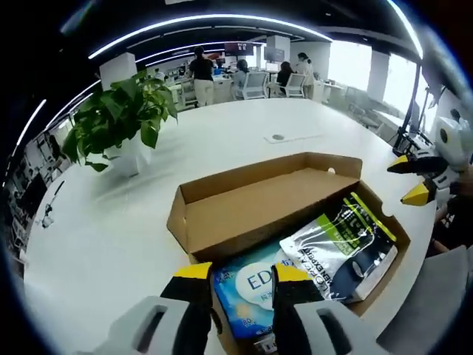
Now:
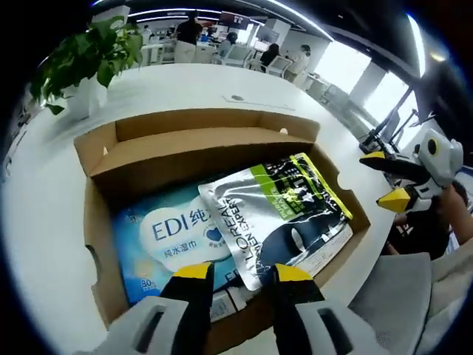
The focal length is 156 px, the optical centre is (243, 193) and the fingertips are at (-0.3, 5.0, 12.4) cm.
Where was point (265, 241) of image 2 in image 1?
[335, 275]
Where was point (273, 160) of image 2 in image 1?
[332, 208]
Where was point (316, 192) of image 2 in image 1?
[367, 226]
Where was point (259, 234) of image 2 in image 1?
[330, 271]
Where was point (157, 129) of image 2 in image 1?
[218, 189]
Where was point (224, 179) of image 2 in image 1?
[298, 232]
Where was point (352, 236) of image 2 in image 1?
[397, 254]
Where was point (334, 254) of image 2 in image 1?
[383, 273]
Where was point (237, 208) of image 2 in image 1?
[312, 254]
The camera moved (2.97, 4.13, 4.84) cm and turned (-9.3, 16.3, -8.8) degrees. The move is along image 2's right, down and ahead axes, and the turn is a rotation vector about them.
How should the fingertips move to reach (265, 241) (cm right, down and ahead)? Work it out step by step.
In image 1: (335, 275)
Lens distortion: too large to triangulate
Estimated depth ≈ 13.7 cm
Right of the camera ≈ 1.9 cm
Down from the camera ≈ 4.4 cm
From the fingertips = (right, down, depth) − fingertips = (1.9, 4.4, 13.7) − (-0.3, 5.0, 12.4) = (2.2, -0.6, 1.3) cm
Would closing now pinch that exact spot? maybe
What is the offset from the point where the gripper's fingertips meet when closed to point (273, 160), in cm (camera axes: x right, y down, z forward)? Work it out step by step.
In image 1: (332, 208)
Lens distortion: too large to triangulate
Estimated depth ≈ 19.7 cm
Right of the camera = (x − centre x) × depth / focal length = (273 − 243) × 19.7 / 156 = 3.8 cm
Down from the camera = (y − centre y) × depth / focal length = (160 − 193) × 19.7 / 156 = -4.2 cm
From the fingertips = (right, down, depth) − fingertips = (3.8, -4.2, 19.7) − (-0.3, 5.0, 12.4) = (4.1, -9.2, 7.3) cm
Would closing now pinch that exact spot? no
